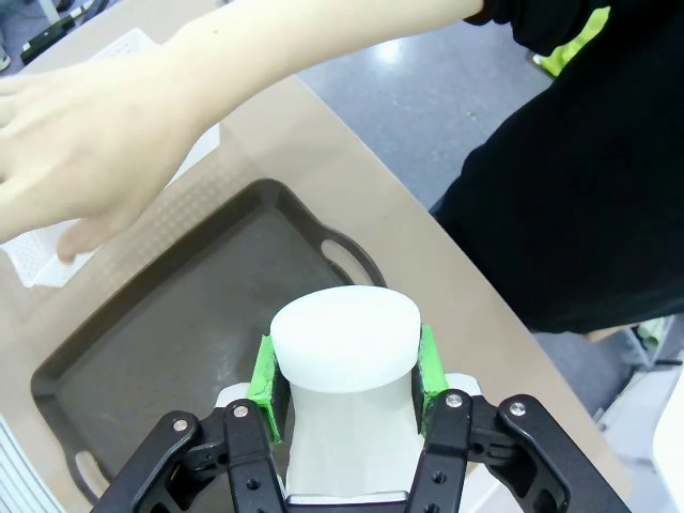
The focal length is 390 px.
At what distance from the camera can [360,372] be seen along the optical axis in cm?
11.6

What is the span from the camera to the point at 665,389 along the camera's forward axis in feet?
3.615

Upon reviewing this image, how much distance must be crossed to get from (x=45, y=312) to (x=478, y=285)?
53.6 centimetres

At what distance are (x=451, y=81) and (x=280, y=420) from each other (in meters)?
1.835

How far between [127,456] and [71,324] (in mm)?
166

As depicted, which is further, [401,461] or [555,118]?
[555,118]

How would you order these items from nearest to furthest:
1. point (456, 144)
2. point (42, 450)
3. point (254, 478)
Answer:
1. point (254, 478)
2. point (42, 450)
3. point (456, 144)

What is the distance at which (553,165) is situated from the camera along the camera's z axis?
36.5 centimetres

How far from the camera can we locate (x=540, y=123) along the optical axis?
0.376 metres

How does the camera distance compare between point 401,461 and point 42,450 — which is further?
point 42,450

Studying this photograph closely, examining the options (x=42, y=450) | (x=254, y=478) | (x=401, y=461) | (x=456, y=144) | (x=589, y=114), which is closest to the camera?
(x=254, y=478)

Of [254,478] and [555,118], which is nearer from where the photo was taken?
[254,478]

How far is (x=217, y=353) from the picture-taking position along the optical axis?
392mm

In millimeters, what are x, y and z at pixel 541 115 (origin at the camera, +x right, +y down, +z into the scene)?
(224, -170, 376)

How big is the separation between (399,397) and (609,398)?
5.956 ft

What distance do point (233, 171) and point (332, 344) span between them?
377 mm

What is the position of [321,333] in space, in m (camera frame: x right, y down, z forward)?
(-0.007, 0.022, 0.124)

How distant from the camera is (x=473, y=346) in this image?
0.441 meters

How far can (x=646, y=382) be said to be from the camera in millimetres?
1255

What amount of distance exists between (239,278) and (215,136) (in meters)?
0.172

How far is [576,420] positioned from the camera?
44.0cm

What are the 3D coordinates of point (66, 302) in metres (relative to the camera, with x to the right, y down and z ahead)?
(-0.328, 0.044, 0.376)

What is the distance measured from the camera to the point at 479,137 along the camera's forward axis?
1.557 metres
